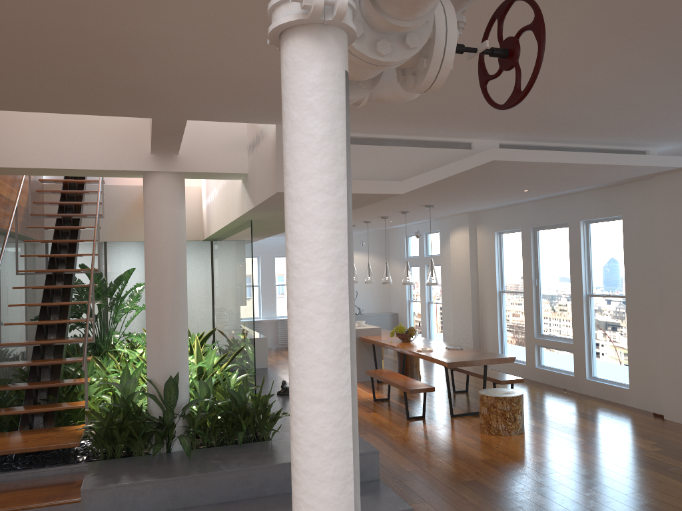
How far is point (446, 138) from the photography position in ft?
14.3

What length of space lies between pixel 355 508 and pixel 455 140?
3754 millimetres

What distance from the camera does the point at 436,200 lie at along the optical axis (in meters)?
6.78

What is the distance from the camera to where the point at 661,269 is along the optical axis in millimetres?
6559

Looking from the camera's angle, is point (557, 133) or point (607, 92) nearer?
point (607, 92)

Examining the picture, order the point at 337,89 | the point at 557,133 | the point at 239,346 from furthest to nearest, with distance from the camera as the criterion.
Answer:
the point at 239,346 → the point at 557,133 → the point at 337,89

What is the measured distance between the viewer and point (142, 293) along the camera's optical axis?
7974 millimetres

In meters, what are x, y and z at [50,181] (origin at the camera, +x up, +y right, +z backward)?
(0.94, -3.68, -7.47)

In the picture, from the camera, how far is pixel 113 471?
4.19m

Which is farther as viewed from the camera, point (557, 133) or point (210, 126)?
point (210, 126)

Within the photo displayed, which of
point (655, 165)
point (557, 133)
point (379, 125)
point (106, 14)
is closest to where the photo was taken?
point (106, 14)

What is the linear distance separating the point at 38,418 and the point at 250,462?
2014mm

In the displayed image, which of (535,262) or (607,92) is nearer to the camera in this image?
(607,92)

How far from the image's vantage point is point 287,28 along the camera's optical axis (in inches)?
35.1

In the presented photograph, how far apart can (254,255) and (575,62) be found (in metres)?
11.4

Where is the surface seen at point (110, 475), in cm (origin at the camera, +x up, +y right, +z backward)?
(-153, -160, -411)

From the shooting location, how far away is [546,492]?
4.55 metres

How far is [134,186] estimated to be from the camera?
8.67 meters

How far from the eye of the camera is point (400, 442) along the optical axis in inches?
235

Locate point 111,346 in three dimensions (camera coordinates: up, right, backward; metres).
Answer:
(-1.13, -2.83, -7.27)

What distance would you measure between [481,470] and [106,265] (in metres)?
6.05

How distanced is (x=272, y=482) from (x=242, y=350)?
87.7 inches

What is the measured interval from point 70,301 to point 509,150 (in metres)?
4.54
